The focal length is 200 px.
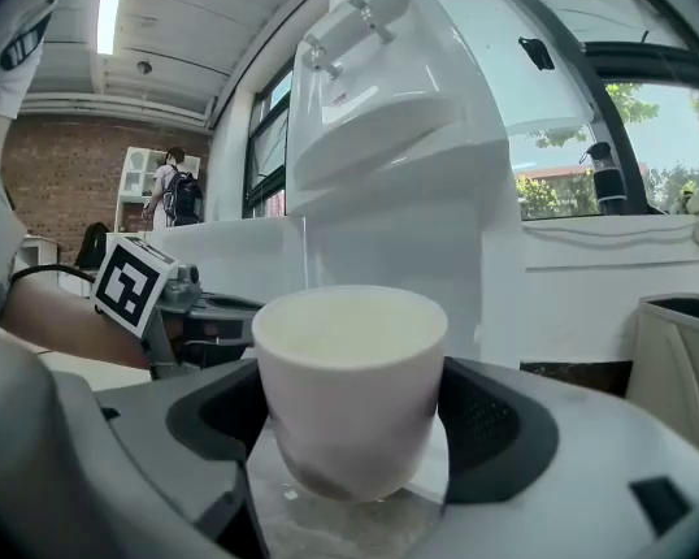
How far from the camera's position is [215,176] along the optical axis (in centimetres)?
211.9

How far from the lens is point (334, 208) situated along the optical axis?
0.27m

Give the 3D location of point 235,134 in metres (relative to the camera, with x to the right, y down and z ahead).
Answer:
(-1.432, -1.786, 1.870)

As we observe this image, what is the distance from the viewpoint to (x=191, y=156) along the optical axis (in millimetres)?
2247

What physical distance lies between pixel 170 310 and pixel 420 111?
279mm

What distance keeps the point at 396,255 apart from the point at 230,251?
0.31 m

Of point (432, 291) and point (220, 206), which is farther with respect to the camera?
point (220, 206)

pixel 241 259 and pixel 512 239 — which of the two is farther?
pixel 241 259

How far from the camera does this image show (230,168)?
6.229 ft

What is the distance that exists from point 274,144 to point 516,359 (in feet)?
7.34

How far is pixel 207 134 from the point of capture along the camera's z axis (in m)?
2.51

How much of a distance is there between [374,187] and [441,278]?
22.3 cm

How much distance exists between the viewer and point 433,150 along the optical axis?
0.459 ft

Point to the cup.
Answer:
(351, 382)

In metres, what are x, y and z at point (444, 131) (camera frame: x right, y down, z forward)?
(0.081, -0.124, 0.130)

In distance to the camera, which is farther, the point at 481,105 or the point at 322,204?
the point at 322,204

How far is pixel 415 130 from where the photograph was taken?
14.4 cm

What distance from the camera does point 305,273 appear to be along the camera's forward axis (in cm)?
32.8
